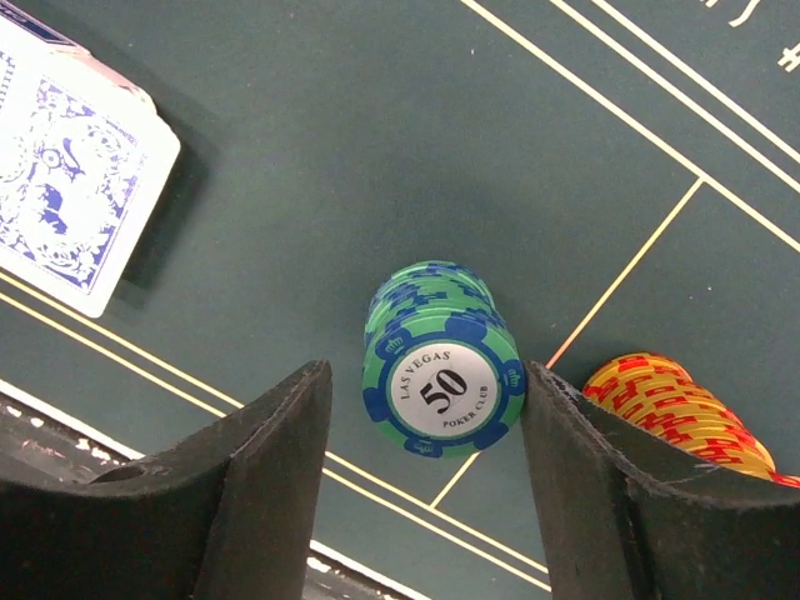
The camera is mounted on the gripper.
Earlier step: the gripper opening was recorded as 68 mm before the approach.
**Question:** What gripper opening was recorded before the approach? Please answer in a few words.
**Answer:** 68 mm.

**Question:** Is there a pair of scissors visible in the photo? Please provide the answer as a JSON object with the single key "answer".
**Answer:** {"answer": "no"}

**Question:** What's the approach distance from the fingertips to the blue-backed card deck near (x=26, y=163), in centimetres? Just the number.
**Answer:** 4.8

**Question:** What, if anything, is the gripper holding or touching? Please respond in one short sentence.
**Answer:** The gripper appears to be touching a stack of green and blue poker chips with its right finger.

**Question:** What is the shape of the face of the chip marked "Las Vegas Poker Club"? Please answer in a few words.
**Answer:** Round.

